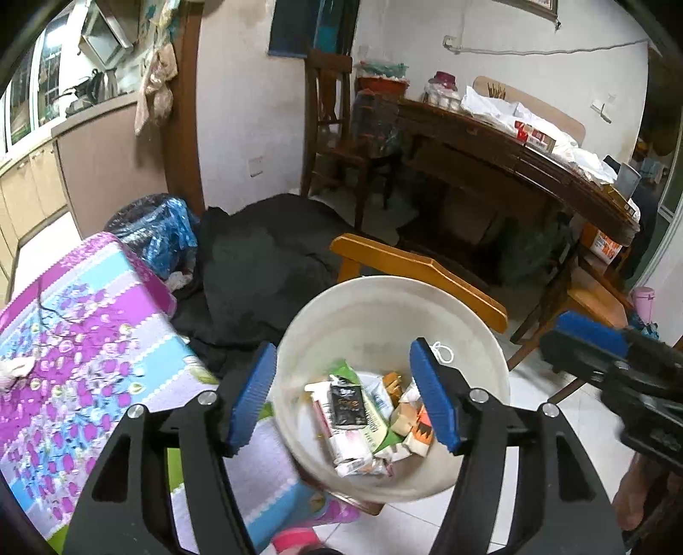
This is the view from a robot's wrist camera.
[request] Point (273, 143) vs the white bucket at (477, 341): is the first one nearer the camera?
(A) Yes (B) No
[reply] B
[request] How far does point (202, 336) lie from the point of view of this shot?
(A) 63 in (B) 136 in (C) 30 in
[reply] C
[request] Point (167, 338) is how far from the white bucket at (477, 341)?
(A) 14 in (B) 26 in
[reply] A
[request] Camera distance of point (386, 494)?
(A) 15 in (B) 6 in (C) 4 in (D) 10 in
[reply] B
